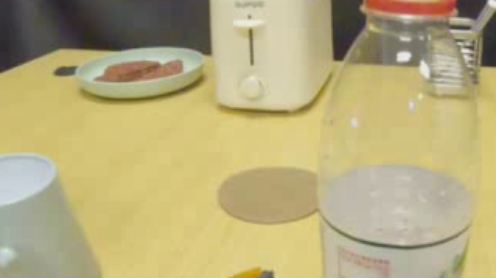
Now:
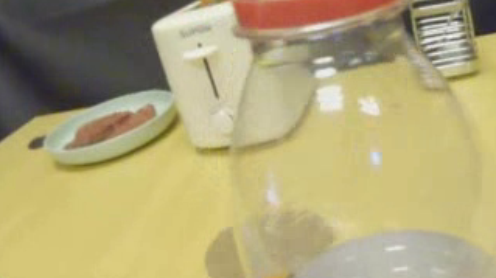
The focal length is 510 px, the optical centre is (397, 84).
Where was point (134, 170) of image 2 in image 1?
[156, 112]
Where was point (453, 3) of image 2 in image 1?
[468, 32]
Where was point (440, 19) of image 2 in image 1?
[454, 44]
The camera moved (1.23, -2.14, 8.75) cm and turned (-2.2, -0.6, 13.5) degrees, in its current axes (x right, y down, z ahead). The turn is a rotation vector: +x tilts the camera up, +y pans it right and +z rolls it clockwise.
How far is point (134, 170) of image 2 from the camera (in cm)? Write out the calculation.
Match in image 1: (156, 112)
Lens distortion: too large to triangulate
Depth by eye ≈ 51.0 cm
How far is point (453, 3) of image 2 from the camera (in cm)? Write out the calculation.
Match in image 1: (468, 32)
Lens distortion: too large to triangulate
Depth by eye ≈ 58.6 cm
